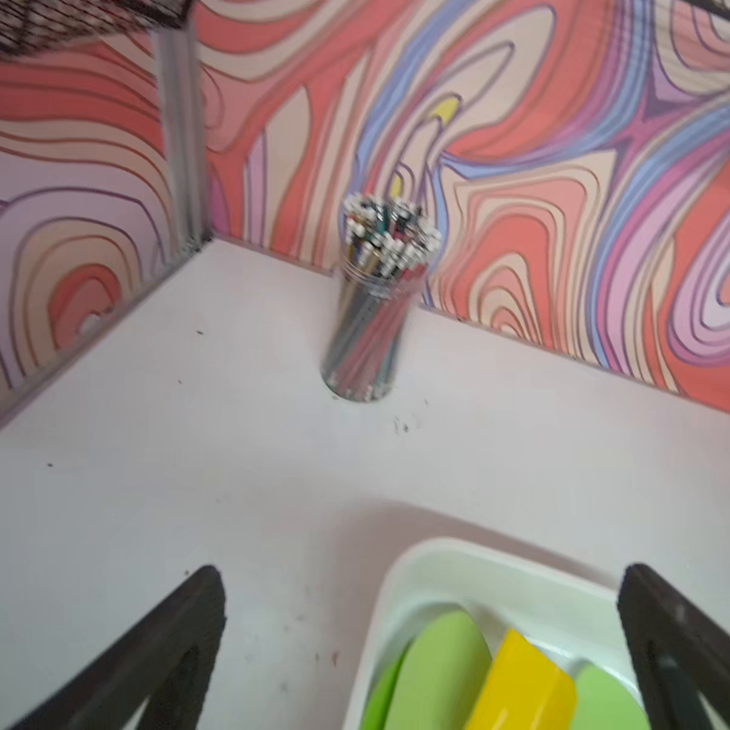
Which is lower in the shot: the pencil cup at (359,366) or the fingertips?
the fingertips
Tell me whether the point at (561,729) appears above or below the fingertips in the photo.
below
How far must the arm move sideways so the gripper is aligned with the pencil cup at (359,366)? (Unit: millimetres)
59 mm left
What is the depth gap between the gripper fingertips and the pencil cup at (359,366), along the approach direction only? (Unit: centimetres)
29.4 cm
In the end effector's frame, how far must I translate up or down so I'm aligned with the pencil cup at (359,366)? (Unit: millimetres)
99 mm down
